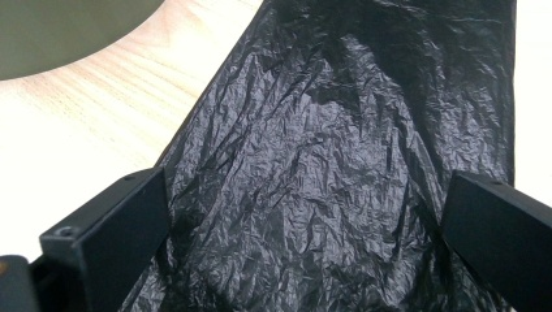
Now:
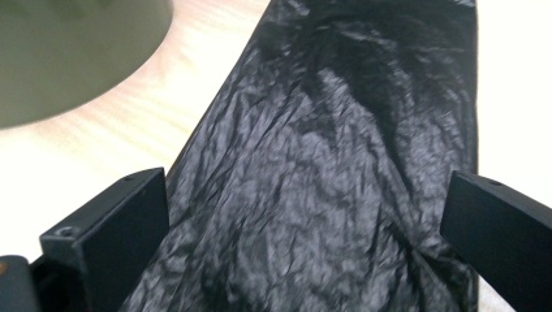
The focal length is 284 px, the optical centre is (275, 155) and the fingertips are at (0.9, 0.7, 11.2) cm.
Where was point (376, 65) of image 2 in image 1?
[405, 34]
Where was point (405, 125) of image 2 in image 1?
[435, 99]
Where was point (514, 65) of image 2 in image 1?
out of view
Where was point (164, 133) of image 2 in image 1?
[168, 95]
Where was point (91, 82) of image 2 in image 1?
[89, 36]
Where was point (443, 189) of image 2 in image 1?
[475, 169]
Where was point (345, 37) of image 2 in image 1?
[371, 2]
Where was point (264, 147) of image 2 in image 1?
[280, 115]
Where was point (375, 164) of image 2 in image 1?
[402, 139]
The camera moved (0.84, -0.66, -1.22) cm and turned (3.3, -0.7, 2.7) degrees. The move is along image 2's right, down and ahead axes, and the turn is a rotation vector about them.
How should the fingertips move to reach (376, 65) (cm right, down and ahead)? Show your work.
Match in image 1: (405, 34)
Lens distortion: small
With the camera's turn undone = (405, 34) rotated by (-3.3, 0.7, -2.7) degrees = (401, 46)
Shift in x = 401 - 376 = 25 px
Pixels from centre = 401 - 275 = 126 px
Depth = (focal length · move right - pixels from centre · move ahead) / shift = (284 · 0.84 - 126 · (-1.22)) / 25 = (238.56 - (-153.72)) / 25 = 392.28 / 25 = 15.7 cm
Right of the camera = (x - centre x) · depth / focal length = (376 - 275) · 15.7 / 284 = 5.6 cm
Down from the camera = (y - centre y) · depth / focal length = (65 - 155) · 15.7 / 284 = -5.0 cm
From the fingertips = (right, down, depth) - fingertips = (5.6, -5.0, 15.7) - (0.9, 0.7, 11.2) = (4.7, -5.7, 4.5) cm
Between the fingers? no
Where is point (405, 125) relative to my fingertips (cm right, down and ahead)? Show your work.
Match in image 1: (435, 99)
Lens distortion: small
With the camera's turn undone = (435, 99) rotated by (-3.3, 0.7, -2.7) degrees = (435, 108)
Shift in x = 435 - 405 = 30 px
Pixels from centre = 435 - 275 = 160 px
Depth = (focal length · move right - pixels from centre · move ahead) / shift = (284 · 0.84 - 160 · (-1.22)) / 30 = (238.56 - (-195.2)) / 30 = 433.76 / 30 = 14.5 cm
Right of the camera = (x - centre x) · depth / focal length = (405 - 275) · 14.5 / 284 = 6.6 cm
Down from the camera = (y - centre y) · depth / focal length = (125 - 155) · 14.5 / 284 = -1.5 cm
From the fingertips = (right, down, depth) - fingertips = (6.6, -1.5, 14.5) - (0.9, 0.7, 11.2) = (5.7, -2.2, 3.3) cm
Between the fingers? no
